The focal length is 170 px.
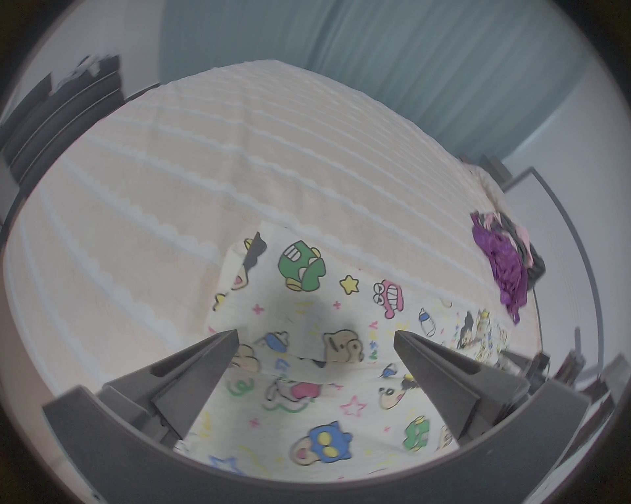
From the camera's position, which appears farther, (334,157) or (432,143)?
(432,143)

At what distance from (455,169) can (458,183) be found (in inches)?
7.40

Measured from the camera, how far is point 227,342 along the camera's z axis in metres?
0.080

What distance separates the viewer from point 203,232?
15.2cm

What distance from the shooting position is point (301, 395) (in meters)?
0.119

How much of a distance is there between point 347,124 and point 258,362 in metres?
0.529

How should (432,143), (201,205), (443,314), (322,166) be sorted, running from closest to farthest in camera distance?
(201,205), (443,314), (322,166), (432,143)

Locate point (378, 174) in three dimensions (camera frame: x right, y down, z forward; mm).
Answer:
(127, -155, 310)

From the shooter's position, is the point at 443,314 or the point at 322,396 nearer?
the point at 322,396

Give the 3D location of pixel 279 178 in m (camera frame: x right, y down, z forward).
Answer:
(-0.047, -0.099, 0.216)

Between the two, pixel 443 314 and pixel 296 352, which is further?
pixel 443 314

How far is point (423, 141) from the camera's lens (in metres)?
0.644

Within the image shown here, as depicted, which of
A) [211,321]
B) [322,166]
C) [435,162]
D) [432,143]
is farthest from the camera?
[432,143]

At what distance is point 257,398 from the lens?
0.107m

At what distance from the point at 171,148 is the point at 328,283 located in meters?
0.293

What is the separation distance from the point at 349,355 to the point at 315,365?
0.035 meters

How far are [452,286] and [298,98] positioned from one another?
0.601 meters

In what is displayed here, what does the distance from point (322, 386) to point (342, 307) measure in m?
0.079

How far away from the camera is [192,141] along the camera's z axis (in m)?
0.197

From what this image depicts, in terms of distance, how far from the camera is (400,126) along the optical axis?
0.613m

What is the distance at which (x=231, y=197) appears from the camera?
17.9 cm

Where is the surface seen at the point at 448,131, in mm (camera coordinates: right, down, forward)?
(1038, -942, 930)

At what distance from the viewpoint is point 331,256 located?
0.627ft
